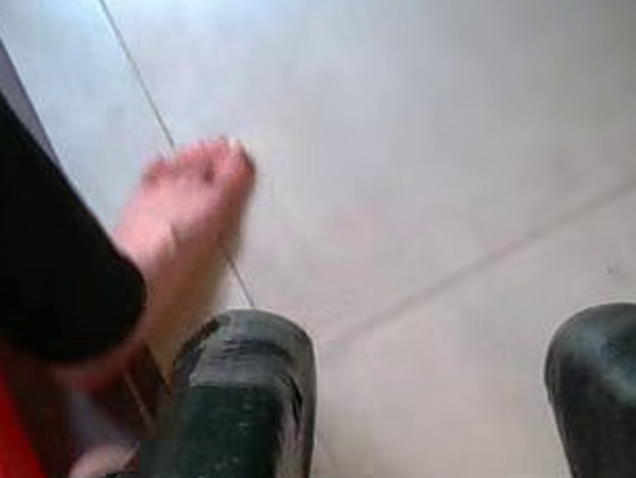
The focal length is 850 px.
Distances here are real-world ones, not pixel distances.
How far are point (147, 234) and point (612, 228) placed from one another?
1.085 feet

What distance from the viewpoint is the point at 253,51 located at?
0.69 metres

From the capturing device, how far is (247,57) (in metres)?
0.69

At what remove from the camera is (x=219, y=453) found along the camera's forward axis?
0.07 meters

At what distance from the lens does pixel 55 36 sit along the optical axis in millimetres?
724

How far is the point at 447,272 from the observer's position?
2.034ft

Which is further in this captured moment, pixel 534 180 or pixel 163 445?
pixel 534 180

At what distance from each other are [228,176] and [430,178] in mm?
154

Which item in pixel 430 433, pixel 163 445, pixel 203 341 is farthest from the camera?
pixel 430 433

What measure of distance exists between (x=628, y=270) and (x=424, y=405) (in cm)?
17.4

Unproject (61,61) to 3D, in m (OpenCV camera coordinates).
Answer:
(-0.207, -0.143, 0.720)

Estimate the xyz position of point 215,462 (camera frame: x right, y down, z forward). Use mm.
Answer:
(-8, 17, 64)

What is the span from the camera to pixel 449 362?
0.61 meters

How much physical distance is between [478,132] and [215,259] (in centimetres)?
22.2

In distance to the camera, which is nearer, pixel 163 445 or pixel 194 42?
pixel 163 445

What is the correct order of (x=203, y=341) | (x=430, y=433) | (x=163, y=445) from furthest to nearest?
(x=430, y=433), (x=203, y=341), (x=163, y=445)

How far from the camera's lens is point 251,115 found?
0.68 m

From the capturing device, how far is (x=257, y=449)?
66mm

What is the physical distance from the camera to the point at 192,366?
0.266 ft

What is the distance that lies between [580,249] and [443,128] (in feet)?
0.44

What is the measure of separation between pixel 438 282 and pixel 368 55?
0.18m

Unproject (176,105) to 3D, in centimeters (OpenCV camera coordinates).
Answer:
(-11.2, -10.5, 69.7)

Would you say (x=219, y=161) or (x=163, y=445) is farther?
(x=219, y=161)
